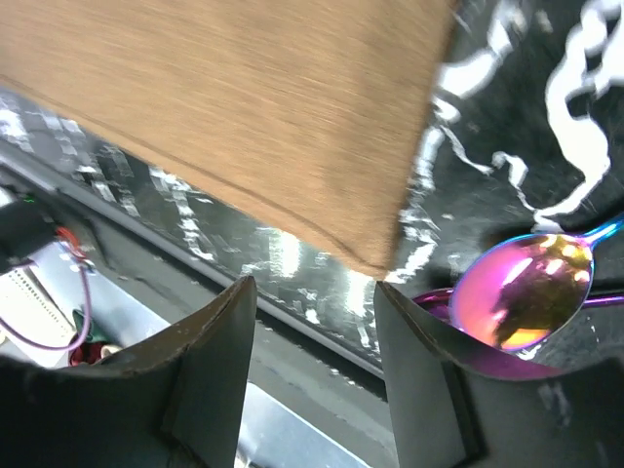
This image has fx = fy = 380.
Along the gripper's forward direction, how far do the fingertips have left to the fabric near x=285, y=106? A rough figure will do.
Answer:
Approx. 0.08m
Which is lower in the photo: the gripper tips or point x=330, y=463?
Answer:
Point x=330, y=463
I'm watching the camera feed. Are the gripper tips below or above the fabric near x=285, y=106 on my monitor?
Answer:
Below
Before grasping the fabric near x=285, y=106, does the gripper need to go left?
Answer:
Yes
